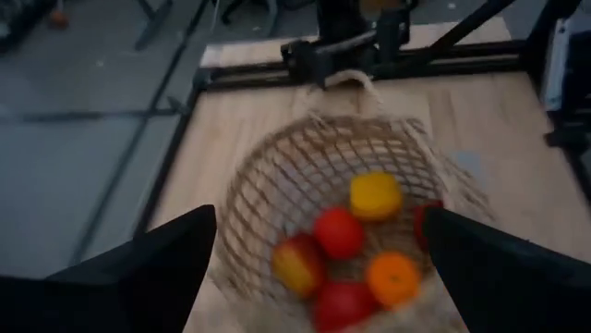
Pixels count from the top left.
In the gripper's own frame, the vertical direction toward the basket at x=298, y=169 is down.
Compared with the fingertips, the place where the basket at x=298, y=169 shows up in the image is higher.
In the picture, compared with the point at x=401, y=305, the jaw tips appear higher.
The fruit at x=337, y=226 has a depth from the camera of 16.6 in.
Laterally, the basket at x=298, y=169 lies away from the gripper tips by 0.4 in to the left.
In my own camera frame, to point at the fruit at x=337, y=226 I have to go down.
